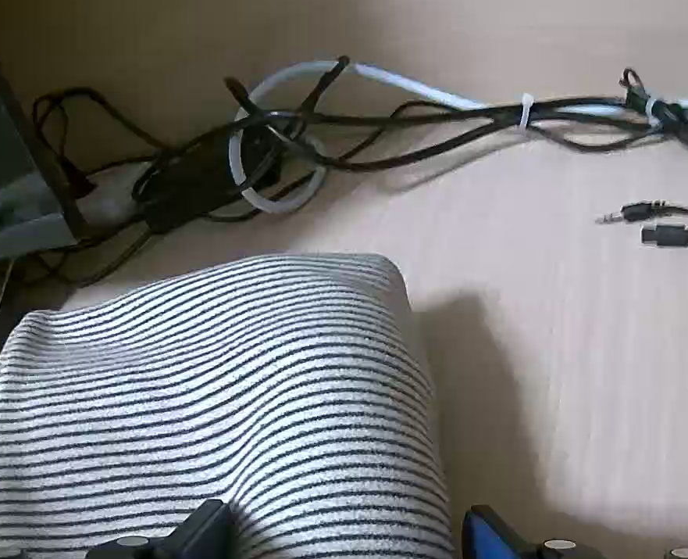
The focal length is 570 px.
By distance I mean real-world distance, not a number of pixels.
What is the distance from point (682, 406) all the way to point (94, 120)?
1.644 ft

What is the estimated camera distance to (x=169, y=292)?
196 mm

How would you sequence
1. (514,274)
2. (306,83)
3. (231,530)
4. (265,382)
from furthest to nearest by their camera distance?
(306,83)
(514,274)
(265,382)
(231,530)

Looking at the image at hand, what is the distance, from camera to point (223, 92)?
0.431 metres

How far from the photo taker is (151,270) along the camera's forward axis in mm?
405

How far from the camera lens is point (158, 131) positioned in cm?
48.1

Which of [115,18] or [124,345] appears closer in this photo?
[124,345]

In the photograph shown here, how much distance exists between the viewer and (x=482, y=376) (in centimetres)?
22.6

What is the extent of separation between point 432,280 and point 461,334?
4.1cm

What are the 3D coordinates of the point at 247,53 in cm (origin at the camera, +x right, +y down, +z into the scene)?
(-6.7, -16.4, 40.0)

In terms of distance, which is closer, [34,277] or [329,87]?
[329,87]

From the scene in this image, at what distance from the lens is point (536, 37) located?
12.62 inches

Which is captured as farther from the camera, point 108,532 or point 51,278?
point 51,278

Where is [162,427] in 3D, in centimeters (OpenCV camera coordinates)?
(-5.1, 4.0, 15.6)

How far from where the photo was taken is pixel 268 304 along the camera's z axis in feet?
0.575

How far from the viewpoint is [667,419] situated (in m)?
0.179

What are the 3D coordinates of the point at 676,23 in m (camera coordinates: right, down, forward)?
(0.186, -0.155, 0.278)

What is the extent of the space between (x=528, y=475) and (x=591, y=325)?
7.2cm

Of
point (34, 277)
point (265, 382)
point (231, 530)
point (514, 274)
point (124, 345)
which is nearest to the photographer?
point (231, 530)

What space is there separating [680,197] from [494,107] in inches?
4.72

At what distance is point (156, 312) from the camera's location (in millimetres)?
192

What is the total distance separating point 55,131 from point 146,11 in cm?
18.4

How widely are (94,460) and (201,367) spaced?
42 millimetres
